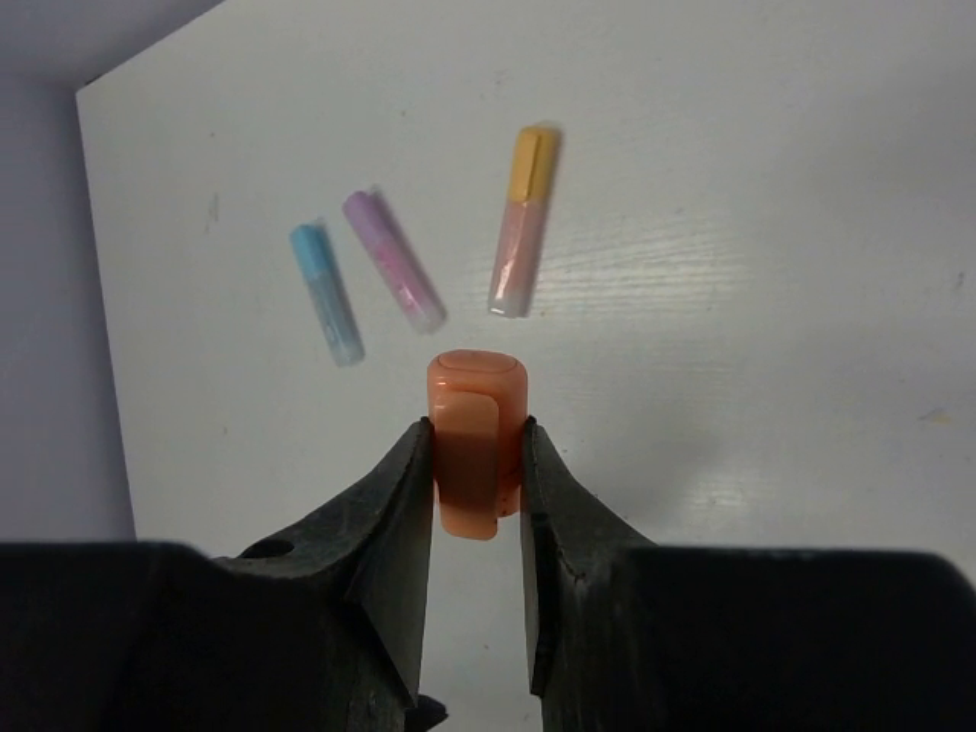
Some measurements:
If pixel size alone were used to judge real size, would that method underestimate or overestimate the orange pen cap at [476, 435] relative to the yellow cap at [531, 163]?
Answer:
overestimate
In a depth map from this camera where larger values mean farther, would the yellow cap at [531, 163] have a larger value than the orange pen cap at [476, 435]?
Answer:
yes
